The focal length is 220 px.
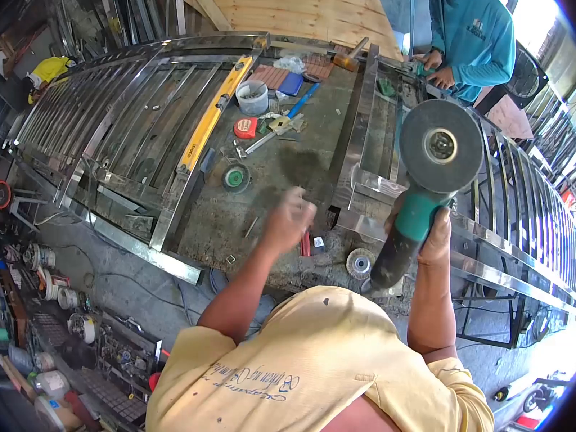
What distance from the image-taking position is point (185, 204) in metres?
0.639

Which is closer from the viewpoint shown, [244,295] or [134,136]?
[244,295]

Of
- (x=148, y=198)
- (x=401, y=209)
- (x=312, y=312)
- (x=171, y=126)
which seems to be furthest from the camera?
(x=171, y=126)

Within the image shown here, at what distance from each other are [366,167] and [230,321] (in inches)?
23.34

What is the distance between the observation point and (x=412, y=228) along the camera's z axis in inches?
10.25

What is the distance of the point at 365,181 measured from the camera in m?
0.586

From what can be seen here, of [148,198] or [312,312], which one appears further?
[148,198]

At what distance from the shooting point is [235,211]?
25.85 inches

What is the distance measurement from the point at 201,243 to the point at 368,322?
0.500 m

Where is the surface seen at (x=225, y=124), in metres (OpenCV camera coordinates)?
(-0.225, -0.329, 0.730)

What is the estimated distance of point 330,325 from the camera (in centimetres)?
30.5

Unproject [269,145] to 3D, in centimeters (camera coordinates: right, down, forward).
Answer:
(-6.2, -23.4, 70.9)

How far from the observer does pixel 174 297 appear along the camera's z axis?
1.157 metres

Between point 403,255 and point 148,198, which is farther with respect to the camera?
point 148,198

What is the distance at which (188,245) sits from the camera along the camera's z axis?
0.619 metres

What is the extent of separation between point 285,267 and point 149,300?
3.539ft

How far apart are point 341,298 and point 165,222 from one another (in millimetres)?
519

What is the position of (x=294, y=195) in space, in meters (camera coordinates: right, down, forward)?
(0.012, -0.041, 0.448)

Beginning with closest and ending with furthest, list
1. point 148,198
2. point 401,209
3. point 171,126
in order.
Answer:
point 401,209, point 148,198, point 171,126

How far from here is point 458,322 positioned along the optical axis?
114.1 cm

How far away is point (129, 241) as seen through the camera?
56.4 cm

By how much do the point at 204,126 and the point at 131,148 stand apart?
0.363 m

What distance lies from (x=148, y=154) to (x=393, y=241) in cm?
84.2
